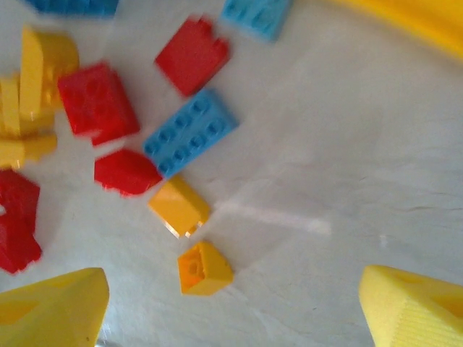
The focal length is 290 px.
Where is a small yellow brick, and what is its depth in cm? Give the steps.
Pixel: (205, 267)
Opposite edges: (180, 283), (224, 257)
Apparent span = sqrt((224 - 180)^2 + (283 - 257)^2) = 51 px
Physical span ≈ 4.1 cm
Depth = focal length * physical span / apparent span = 290 * 4.1 / 51 = 23.3 cm
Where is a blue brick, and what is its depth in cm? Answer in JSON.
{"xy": [190, 132], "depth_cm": 18.6}
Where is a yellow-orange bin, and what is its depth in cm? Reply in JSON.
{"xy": [419, 22], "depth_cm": 12.1}
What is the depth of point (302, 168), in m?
0.19
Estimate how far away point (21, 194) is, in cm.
26.5
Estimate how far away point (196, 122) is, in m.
0.18
